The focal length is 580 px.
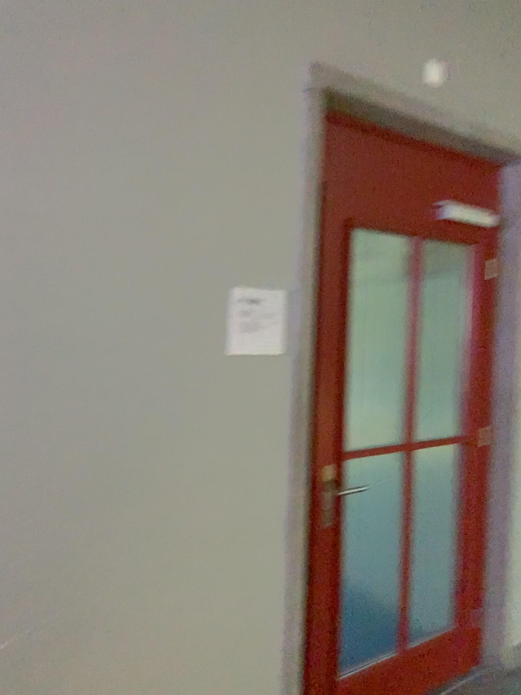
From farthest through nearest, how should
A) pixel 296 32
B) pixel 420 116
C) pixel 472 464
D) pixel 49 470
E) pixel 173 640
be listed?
pixel 472 464 > pixel 420 116 > pixel 296 32 > pixel 173 640 > pixel 49 470

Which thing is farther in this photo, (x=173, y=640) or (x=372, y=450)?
(x=372, y=450)

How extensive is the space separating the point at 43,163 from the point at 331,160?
105 cm

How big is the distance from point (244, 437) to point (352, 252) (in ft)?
4.22

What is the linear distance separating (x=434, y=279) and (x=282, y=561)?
1695 mm

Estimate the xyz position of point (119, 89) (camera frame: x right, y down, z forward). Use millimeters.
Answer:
(-374, -668, 1540)

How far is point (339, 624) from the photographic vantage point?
2.18 m

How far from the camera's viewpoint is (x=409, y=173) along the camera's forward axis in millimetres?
2346

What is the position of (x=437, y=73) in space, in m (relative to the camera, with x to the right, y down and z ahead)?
(0.71, -1.06, 2.30)

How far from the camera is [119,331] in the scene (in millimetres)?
1571

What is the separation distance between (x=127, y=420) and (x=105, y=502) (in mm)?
225

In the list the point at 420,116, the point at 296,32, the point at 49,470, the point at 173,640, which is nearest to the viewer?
the point at 49,470

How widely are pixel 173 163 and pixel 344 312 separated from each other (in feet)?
2.77

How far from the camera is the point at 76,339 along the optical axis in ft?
4.93

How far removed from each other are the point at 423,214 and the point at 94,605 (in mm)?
1863

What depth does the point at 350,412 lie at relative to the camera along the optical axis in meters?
2.20

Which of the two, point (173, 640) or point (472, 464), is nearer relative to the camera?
point (173, 640)

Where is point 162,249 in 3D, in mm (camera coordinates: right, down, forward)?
(-274, -256, 1637)

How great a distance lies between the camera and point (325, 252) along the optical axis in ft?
6.77

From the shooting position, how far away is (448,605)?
2777 millimetres

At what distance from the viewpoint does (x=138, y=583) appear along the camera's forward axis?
1629mm

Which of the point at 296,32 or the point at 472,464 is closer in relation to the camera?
the point at 296,32

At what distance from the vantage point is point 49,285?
4.77 ft
